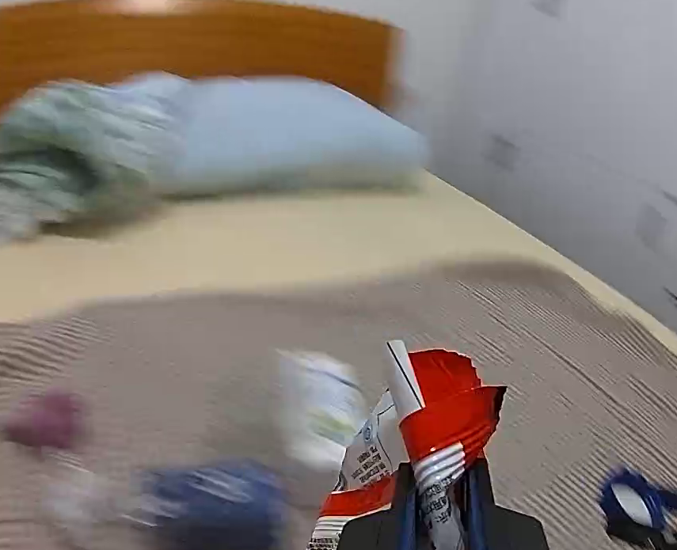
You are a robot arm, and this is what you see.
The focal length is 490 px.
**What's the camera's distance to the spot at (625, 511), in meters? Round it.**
0.24 m

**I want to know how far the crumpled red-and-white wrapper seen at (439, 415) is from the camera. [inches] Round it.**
4 in

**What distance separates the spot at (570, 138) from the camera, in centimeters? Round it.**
177 cm

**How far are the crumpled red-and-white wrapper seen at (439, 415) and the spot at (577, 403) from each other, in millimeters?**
689 mm

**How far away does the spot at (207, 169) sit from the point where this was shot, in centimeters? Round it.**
125 cm

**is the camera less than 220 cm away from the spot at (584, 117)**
yes

